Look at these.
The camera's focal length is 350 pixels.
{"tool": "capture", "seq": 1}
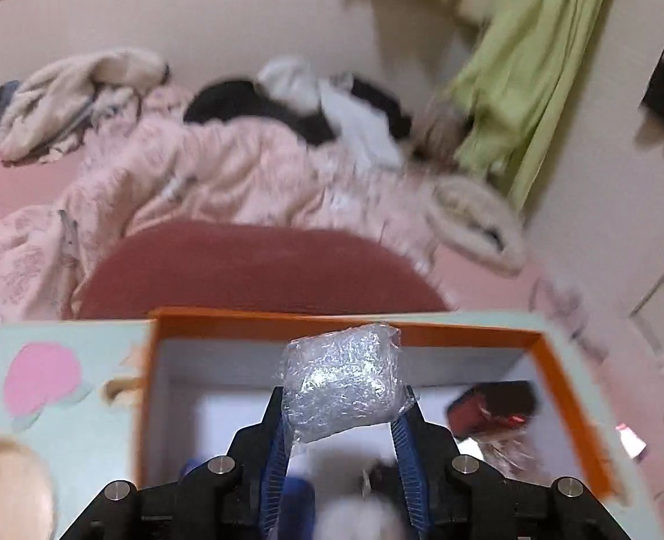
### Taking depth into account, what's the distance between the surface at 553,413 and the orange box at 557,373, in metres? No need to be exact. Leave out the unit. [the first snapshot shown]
0.03

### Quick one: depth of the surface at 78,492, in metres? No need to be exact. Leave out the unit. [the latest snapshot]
0.12

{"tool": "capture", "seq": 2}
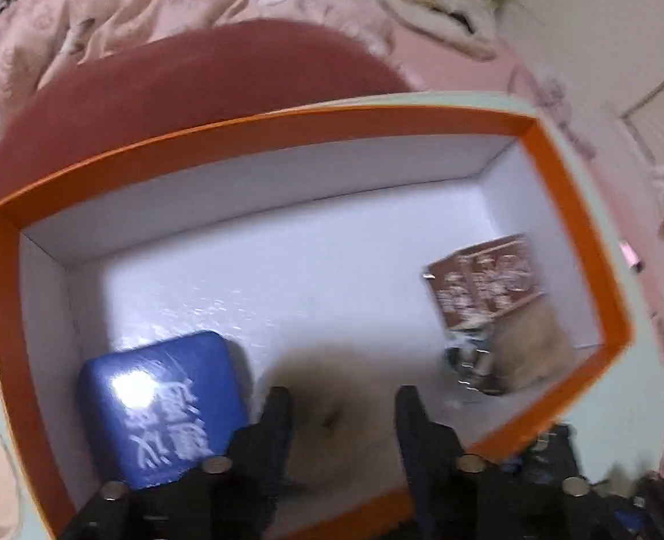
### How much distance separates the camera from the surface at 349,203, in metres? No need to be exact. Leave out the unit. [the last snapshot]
0.18

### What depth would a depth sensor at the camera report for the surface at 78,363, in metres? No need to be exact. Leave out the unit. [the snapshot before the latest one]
0.17

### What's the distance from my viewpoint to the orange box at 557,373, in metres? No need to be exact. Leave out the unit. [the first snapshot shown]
0.19

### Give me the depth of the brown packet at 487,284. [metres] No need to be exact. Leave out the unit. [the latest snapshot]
0.16

